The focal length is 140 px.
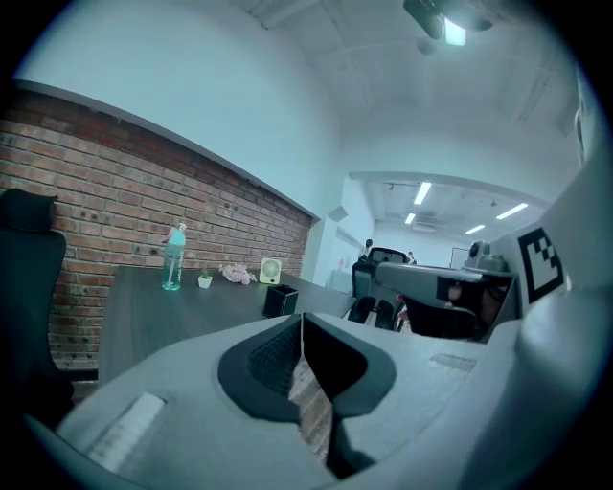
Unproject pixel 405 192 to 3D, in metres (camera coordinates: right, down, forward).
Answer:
(2.676, -1.340, 3.296)

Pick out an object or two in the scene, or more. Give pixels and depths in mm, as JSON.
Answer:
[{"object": "pen holder", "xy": [279, 301], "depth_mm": 482}]

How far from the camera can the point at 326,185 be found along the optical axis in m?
1.738

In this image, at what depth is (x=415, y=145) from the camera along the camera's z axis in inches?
52.68

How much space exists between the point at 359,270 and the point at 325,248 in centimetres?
75.8

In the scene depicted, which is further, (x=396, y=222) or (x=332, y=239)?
(x=396, y=222)

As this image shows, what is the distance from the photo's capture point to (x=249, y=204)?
3.424ft

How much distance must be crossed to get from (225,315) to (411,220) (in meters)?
5.594

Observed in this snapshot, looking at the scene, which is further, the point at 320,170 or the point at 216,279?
the point at 320,170

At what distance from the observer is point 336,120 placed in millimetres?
1734

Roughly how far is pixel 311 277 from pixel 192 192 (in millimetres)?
1488

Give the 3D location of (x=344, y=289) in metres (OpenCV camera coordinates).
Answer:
(0.637, 0.759, 2.248)

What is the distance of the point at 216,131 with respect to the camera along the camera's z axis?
60.1cm

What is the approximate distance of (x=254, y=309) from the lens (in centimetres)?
53.6

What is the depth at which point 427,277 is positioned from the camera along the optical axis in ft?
0.329

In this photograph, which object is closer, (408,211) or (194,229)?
(194,229)

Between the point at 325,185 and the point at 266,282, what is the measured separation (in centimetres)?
137.4

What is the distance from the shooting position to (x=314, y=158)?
1427mm
